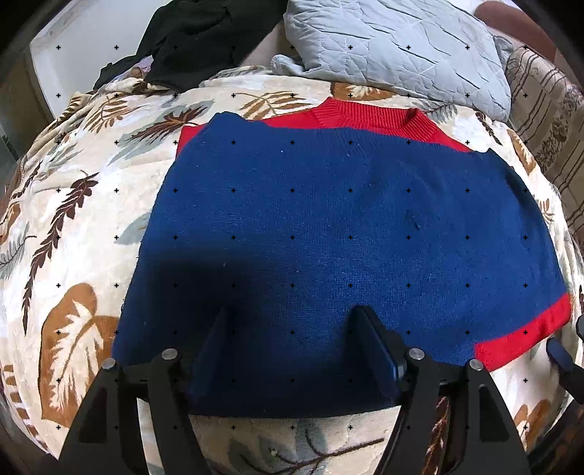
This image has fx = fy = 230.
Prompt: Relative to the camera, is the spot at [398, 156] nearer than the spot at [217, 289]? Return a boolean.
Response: False

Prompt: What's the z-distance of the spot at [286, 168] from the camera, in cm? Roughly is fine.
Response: 15

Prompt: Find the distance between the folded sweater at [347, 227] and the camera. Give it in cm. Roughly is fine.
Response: 12

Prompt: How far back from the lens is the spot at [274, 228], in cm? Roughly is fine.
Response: 12

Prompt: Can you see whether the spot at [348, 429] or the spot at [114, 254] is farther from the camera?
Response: spot at [114, 254]

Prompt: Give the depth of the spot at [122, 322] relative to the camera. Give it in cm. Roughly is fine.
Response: 10

